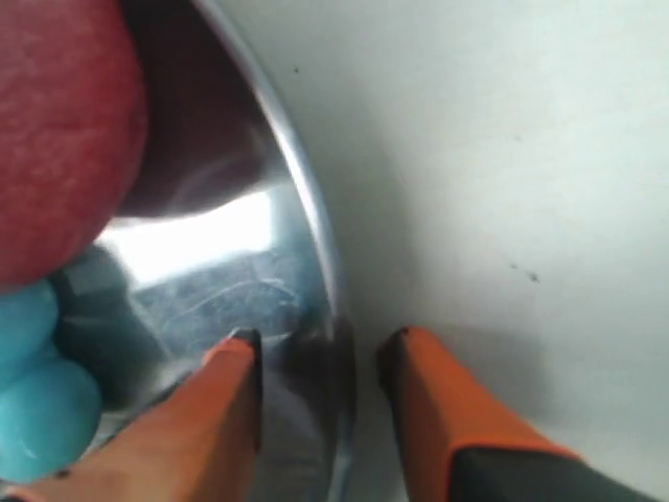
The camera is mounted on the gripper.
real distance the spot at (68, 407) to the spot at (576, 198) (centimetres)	12
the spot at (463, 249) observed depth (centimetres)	12
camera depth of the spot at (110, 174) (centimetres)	9
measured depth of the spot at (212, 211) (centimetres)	12
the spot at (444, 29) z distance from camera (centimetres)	11
